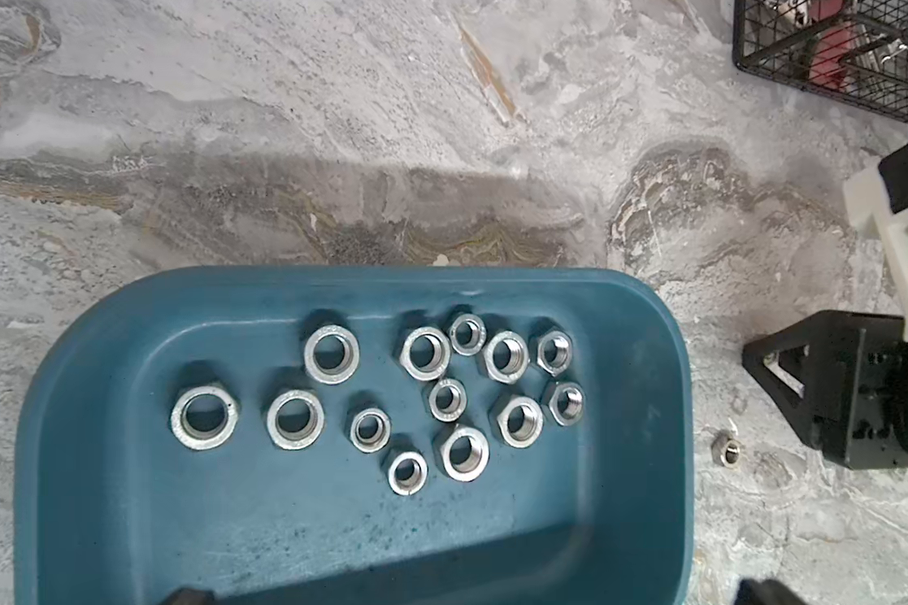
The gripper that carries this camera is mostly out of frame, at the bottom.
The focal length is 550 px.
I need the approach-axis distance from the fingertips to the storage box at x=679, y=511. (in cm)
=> Around 11.7 centimetres
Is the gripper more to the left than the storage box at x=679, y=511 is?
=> Yep
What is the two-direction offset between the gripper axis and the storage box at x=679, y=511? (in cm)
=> Right: 9.2 centimetres, then down: 10.7 centimetres
